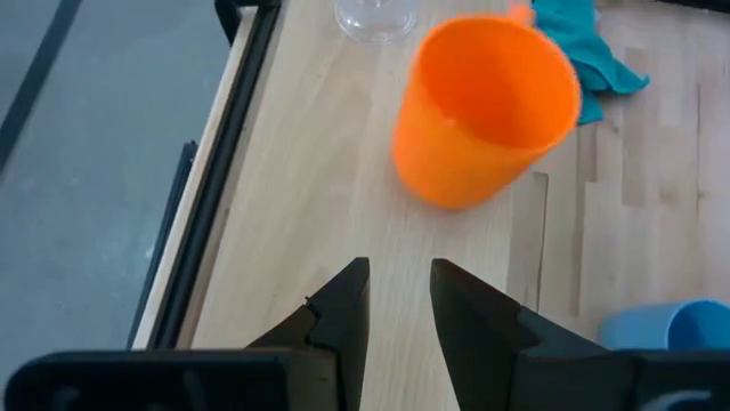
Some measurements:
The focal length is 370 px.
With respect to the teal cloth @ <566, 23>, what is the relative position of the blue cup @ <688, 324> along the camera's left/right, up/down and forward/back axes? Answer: Right: 7 cm / down: 32 cm / back: 8 cm
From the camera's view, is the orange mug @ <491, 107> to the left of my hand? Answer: No
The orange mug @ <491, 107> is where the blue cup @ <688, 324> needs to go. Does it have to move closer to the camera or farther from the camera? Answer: Closer
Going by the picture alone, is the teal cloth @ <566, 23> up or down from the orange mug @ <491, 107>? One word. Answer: Up
